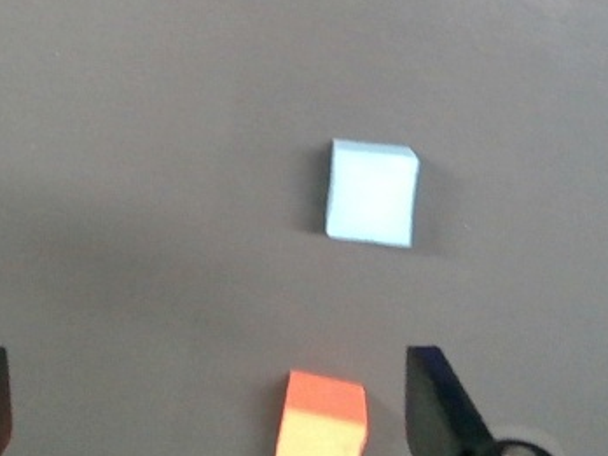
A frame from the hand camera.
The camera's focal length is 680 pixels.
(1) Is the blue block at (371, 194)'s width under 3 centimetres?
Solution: No.
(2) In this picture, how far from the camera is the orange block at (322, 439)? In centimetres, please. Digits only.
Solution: 49.3
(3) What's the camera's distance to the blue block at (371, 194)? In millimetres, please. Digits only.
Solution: 481
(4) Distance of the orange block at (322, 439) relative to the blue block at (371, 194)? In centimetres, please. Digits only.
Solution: 18.4
